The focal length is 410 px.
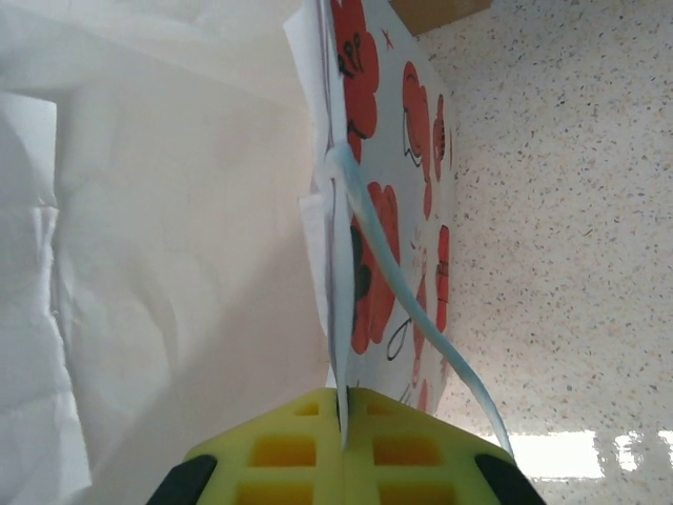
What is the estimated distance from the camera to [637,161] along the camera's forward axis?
0.902 ft

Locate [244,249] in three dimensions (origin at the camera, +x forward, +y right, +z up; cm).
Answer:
(33.7, -7.6, 0.6)

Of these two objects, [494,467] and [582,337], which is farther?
[582,337]

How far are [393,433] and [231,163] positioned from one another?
298 mm

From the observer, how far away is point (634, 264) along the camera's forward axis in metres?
0.277

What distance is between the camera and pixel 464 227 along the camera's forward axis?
318 mm

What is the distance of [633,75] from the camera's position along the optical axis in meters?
0.275

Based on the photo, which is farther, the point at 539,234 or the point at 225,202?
the point at 225,202

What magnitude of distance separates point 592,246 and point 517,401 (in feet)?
0.409

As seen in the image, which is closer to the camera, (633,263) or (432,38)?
(633,263)

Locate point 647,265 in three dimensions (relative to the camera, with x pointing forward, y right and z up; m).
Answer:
(0.274, 0.208, -0.006)

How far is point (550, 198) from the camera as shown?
0.967 ft

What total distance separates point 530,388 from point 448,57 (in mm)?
260

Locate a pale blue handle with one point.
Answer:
[399,283]

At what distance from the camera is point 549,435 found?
298 mm

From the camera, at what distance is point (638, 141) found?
0.900 ft

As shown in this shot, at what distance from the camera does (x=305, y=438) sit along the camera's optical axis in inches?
2.75
